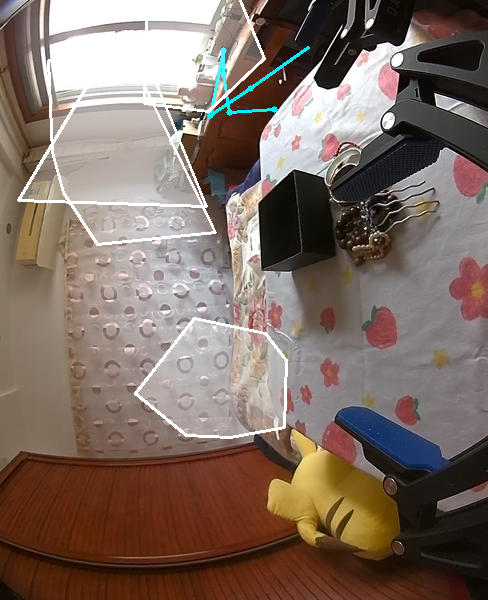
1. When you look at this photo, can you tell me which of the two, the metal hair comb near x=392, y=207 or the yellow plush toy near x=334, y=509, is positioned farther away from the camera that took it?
yellow plush toy
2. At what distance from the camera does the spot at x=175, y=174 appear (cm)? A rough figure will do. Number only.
202
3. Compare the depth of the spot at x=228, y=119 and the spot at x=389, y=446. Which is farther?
spot at x=228, y=119
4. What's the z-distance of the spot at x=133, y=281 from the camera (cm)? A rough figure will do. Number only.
203
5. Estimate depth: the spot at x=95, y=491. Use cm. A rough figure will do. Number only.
70
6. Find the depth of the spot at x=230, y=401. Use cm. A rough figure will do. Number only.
216
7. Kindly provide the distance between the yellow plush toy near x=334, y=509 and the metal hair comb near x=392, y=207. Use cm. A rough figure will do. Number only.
62
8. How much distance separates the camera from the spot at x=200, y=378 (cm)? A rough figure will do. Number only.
210
